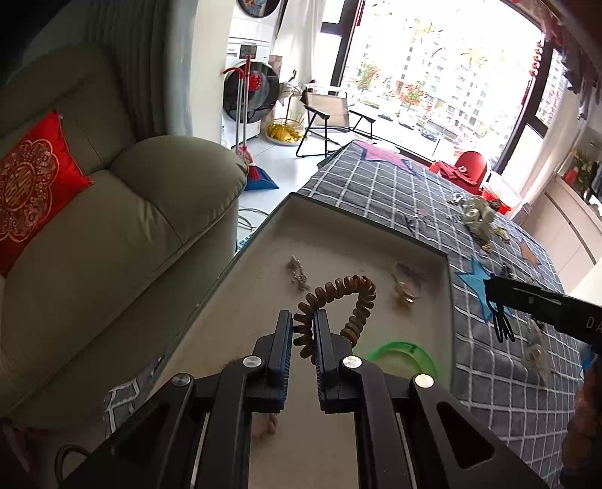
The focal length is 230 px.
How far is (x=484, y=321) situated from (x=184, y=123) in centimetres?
97.7

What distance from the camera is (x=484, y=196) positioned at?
150.0 cm

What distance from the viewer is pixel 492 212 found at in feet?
1.129

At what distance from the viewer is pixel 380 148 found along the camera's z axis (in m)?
0.580

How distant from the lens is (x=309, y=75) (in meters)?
1.552

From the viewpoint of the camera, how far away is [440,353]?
183mm

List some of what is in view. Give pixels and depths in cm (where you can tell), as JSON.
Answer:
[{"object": "beige tray", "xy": [361, 222], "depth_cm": 26.5}, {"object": "red cushion", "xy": [26, 188]}, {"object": "brown spiral hair tie", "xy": [350, 297]}, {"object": "silver charm", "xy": [298, 277], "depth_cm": 22.5}, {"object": "green bangle", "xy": [405, 352]}]

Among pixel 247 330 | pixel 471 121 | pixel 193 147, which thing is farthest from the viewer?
pixel 471 121

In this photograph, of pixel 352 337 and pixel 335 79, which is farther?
pixel 335 79

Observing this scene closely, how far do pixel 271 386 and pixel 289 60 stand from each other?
222.4cm

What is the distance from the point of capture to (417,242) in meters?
0.256

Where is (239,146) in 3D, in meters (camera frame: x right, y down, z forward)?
(-0.363, -0.633, 1.188)

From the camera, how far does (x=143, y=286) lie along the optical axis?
1.214 feet

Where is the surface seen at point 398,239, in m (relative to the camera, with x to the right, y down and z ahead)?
(0.113, -0.021, 0.260)

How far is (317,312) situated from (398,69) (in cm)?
230.3

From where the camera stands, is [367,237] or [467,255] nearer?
[367,237]

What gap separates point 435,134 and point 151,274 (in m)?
2.344

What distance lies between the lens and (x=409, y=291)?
23.7 cm
